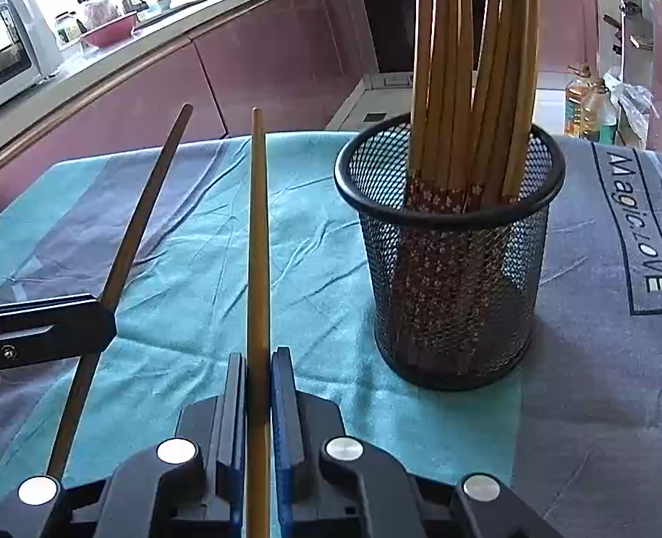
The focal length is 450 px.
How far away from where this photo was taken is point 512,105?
6.49 inches

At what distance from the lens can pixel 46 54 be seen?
78.0 centimetres

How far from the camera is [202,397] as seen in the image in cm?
21.6

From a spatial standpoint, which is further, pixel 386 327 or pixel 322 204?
pixel 322 204

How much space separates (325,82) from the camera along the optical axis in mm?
1929

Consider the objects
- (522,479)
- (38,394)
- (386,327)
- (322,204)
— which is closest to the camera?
(522,479)

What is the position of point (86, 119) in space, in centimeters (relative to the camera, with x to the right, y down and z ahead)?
(-48.3, -30.4, 76.1)

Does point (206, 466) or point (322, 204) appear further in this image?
point (322, 204)

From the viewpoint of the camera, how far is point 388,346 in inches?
8.16

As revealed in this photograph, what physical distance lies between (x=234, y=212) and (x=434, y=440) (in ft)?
0.757

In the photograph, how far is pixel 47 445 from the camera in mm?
199

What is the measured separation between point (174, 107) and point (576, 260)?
3.341ft

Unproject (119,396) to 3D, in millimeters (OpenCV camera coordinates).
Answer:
(-116, 73, 222)

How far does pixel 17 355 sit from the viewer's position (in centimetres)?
10.8

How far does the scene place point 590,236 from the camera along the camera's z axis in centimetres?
23.7

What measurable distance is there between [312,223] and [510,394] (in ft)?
0.582

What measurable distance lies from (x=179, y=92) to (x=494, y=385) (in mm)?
1064

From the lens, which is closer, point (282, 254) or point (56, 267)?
point (282, 254)

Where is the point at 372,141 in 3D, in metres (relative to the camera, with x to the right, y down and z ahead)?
(0.019, -0.055, 0.188)

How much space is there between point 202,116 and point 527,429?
114.4cm

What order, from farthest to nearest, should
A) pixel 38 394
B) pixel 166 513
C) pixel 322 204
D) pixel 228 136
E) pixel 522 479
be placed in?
pixel 228 136 > pixel 322 204 > pixel 38 394 > pixel 522 479 > pixel 166 513

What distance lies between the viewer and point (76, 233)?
36.9cm

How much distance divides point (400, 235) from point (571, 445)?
0.387 ft
